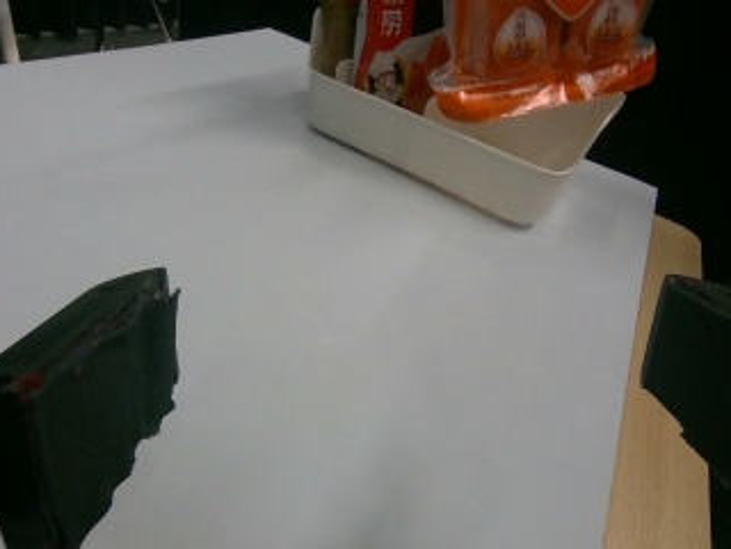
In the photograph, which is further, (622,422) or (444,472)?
(622,422)

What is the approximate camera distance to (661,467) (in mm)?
229

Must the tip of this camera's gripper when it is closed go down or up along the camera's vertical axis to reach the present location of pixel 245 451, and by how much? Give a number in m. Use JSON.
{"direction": "down", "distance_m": 0.059}

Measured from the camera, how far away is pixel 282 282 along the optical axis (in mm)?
265

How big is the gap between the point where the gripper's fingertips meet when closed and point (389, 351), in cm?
13.5

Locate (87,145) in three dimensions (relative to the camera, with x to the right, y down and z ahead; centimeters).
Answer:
(-18.4, -8.6, 32.6)

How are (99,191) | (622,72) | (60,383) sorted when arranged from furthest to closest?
(622,72)
(99,191)
(60,383)

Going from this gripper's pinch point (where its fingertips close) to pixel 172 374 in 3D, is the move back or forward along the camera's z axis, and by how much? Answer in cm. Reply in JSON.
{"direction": "back", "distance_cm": 2.8}

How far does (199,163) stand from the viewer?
341 millimetres

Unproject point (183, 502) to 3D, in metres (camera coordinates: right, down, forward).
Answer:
(-0.061, 0.077, 0.167)

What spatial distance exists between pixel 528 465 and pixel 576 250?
20.7 cm

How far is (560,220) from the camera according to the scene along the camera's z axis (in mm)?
403

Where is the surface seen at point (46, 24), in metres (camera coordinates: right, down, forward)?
(-1.331, -1.044, 2.049)

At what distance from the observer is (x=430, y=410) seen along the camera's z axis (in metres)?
0.223

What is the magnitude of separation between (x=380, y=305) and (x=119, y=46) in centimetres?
239.9

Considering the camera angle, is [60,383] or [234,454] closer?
[60,383]

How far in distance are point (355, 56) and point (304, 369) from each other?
0.266m

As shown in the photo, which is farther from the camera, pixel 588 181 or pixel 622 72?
pixel 588 181

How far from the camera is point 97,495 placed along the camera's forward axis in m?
0.068

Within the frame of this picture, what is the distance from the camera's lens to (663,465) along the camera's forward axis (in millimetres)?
230

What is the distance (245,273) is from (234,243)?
2.6 cm

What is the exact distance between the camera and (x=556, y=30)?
0.325m

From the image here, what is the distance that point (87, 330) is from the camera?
0.220 ft

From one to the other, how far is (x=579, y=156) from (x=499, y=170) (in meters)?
0.059

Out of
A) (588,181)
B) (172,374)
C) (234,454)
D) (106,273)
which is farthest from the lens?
(588,181)

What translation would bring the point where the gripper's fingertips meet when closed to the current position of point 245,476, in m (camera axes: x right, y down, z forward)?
(-0.053, 0.066, 0.065)

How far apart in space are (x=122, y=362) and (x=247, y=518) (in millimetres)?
119
